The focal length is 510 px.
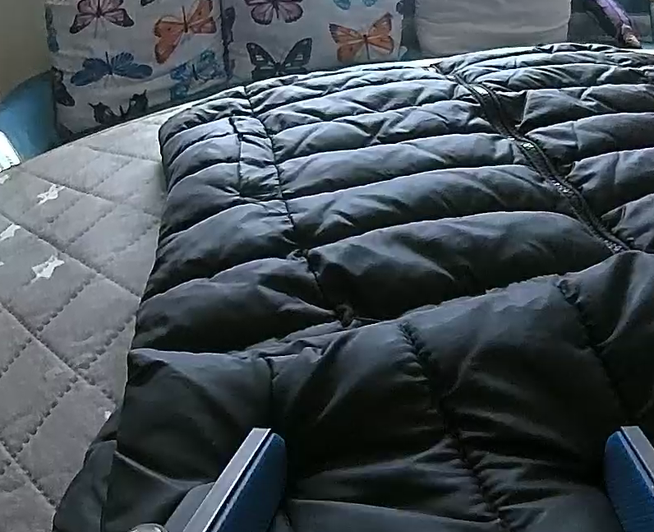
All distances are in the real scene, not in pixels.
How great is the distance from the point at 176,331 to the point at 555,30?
7.092ft

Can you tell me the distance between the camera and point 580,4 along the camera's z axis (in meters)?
1.907

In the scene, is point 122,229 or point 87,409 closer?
point 87,409

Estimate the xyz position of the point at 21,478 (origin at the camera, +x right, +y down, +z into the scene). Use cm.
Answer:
(-16.7, 10.3, 21.7)

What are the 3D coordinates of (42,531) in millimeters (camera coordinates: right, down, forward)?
(-144, 118, 193)

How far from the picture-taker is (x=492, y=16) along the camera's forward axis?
1811mm

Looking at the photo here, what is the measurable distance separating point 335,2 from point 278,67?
0.318m

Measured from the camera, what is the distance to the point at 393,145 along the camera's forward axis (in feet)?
0.996

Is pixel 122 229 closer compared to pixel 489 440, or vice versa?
pixel 489 440

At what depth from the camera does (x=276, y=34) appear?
68.73 inches

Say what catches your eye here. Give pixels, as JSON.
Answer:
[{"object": "black quilted puffer jacket", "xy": [443, 188]}]

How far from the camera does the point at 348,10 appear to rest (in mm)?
1734

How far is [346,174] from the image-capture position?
278 mm

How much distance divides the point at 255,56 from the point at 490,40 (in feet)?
3.021

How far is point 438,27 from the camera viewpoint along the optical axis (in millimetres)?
1833

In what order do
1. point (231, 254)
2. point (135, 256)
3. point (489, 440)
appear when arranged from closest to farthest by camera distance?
1. point (489, 440)
2. point (231, 254)
3. point (135, 256)

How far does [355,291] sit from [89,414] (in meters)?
0.158

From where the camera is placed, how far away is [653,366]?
0.137 meters
